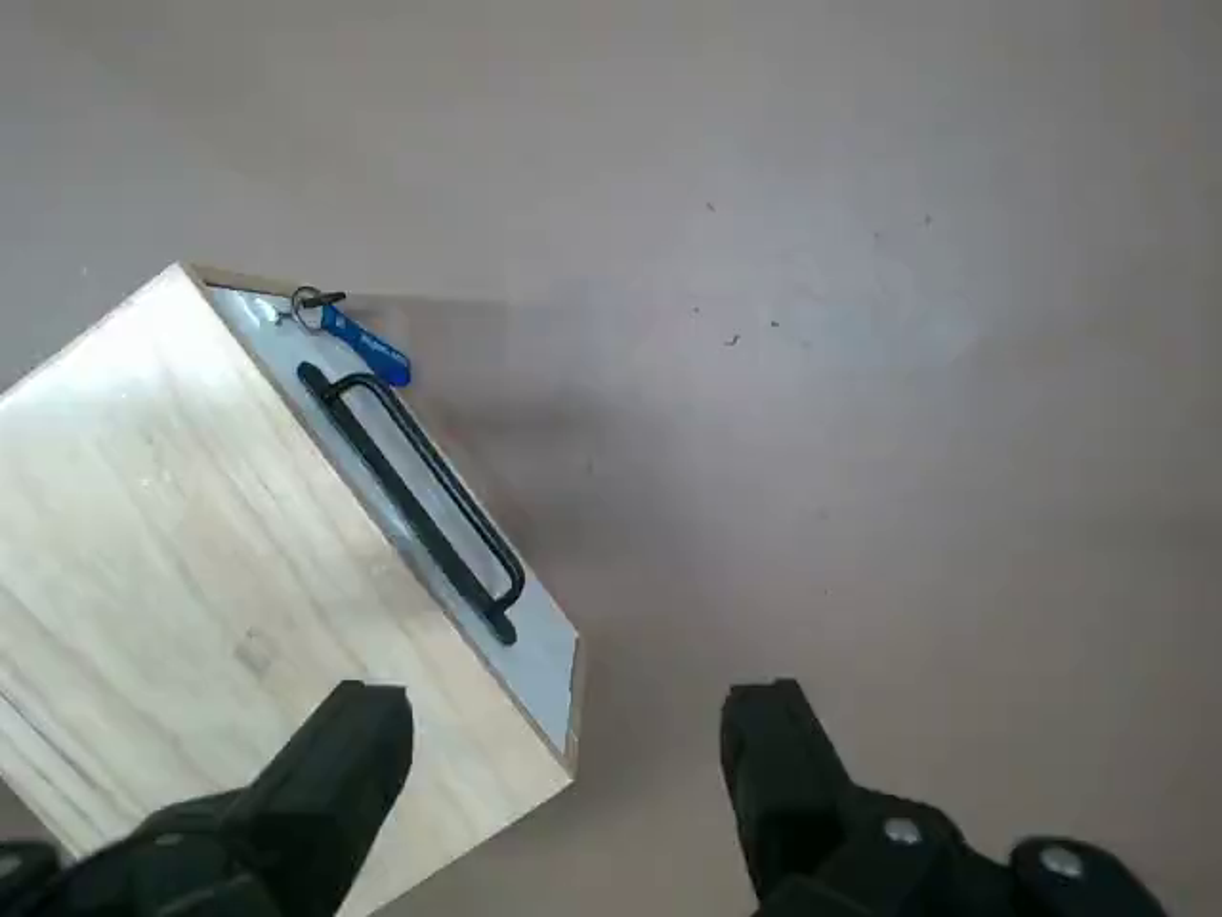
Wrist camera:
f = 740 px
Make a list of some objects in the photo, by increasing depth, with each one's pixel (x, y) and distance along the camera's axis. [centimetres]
- wooden box: [197, 545]; 39.0 cm
- blue key tag: [392, 365]; 52.7 cm

